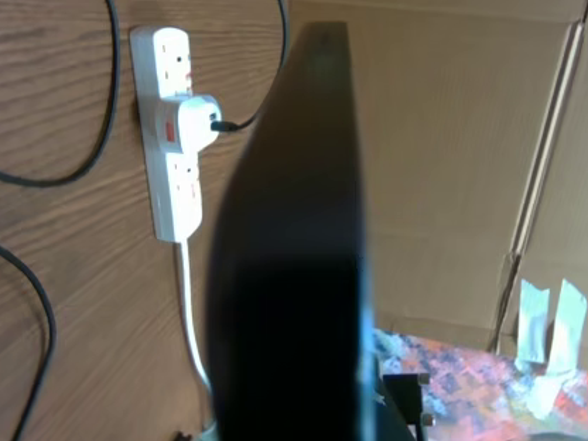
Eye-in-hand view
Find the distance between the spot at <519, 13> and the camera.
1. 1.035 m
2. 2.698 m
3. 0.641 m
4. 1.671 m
3
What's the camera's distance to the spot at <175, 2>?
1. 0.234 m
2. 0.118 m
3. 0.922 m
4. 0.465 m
4
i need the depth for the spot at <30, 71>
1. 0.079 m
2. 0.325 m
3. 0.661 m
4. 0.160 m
2
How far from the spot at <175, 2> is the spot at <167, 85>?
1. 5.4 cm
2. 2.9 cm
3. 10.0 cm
3
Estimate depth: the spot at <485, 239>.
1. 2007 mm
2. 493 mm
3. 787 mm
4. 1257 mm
3
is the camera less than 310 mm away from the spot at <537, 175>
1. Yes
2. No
2
